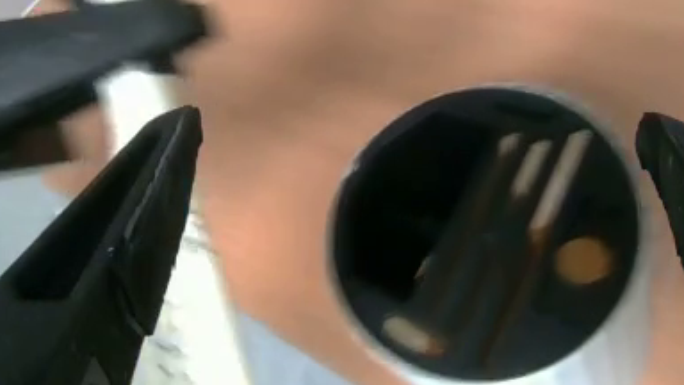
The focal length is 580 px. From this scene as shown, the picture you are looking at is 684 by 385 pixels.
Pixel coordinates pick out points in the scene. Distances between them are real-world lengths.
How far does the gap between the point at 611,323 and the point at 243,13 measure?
2.208 ft

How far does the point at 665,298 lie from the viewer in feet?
1.32

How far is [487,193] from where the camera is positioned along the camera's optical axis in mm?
279

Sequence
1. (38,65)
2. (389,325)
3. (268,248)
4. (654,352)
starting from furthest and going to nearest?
1. (268,248)
2. (654,352)
3. (389,325)
4. (38,65)

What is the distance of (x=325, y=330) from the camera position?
508 millimetres

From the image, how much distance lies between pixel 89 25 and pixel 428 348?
18.3 centimetres

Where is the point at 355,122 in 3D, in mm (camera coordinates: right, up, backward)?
(15, 74, -607)

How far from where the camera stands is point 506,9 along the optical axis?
1.945 ft

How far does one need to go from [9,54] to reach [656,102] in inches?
18.52

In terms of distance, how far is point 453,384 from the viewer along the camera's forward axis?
0.25m

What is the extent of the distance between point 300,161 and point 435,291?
14.33 inches

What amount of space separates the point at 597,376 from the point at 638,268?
0.07 metres

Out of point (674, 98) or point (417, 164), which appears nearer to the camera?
point (417, 164)

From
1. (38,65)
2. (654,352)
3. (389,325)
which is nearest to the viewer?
(38,65)

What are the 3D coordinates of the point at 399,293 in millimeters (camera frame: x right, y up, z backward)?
(28, -47, -279)

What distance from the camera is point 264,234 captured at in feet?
1.92

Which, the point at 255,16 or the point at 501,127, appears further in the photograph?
the point at 255,16

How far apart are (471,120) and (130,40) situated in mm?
172

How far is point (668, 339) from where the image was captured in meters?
0.39

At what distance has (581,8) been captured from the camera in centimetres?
55.3

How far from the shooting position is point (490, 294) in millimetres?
257

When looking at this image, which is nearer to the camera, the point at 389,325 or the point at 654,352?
the point at 389,325

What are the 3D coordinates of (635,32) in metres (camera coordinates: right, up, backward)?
(0.273, 0.148, -0.514)
